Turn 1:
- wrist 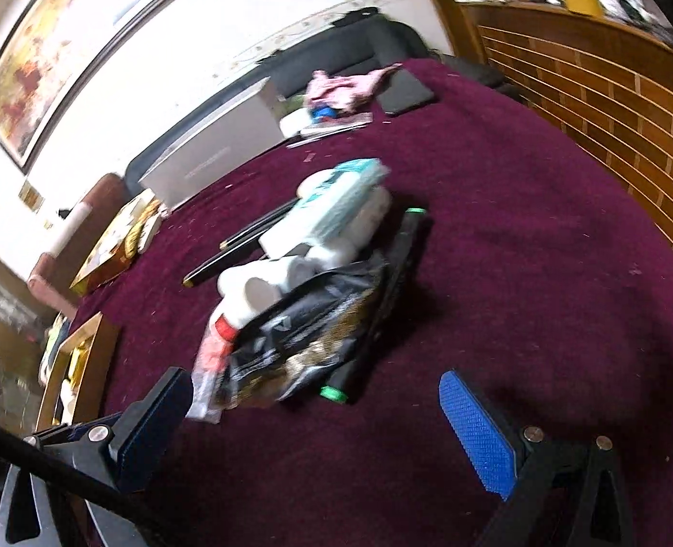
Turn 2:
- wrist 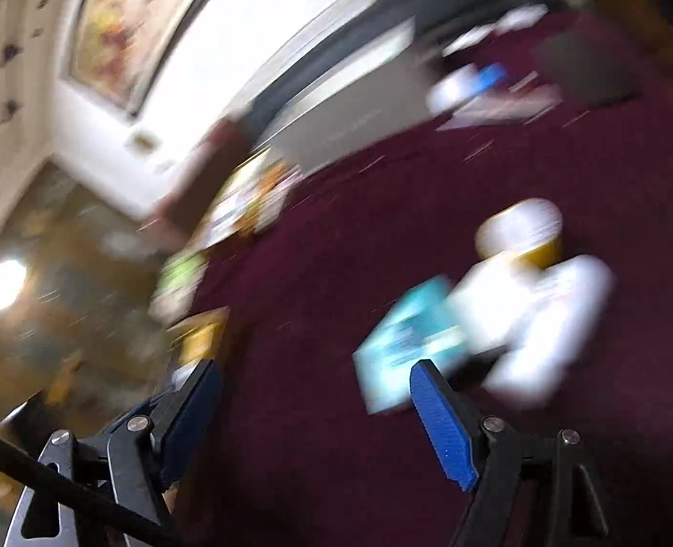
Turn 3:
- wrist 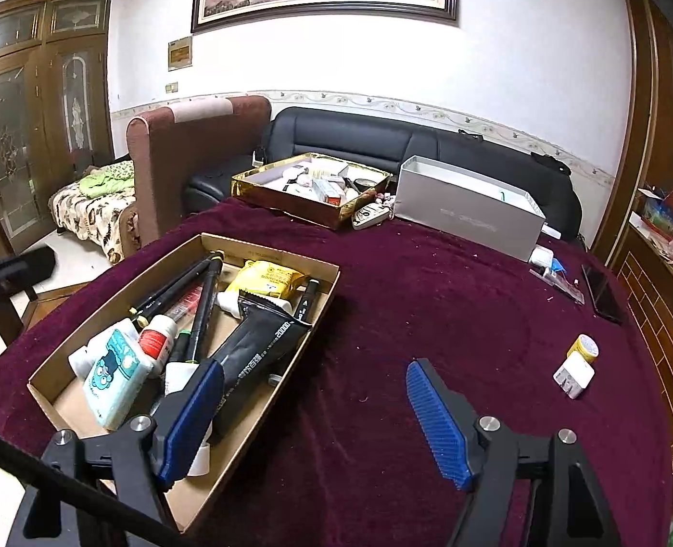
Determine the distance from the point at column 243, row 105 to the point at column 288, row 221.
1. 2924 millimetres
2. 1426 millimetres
2. 1426 millimetres
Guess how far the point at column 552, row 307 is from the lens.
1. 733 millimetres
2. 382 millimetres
2. 382 millimetres
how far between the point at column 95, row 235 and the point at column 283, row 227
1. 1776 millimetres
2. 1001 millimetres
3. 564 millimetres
1. 1776 millimetres
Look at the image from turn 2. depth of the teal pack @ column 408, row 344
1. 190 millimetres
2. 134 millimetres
1. 190 millimetres
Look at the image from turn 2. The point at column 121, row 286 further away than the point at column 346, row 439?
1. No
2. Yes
2. Yes
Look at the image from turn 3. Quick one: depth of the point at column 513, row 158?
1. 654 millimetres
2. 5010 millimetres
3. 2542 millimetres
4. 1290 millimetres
4. 1290 millimetres
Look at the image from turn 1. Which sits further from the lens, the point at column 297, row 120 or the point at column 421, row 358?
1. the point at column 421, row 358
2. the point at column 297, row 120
2. the point at column 297, row 120
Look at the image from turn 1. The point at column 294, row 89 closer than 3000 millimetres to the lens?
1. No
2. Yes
2. Yes
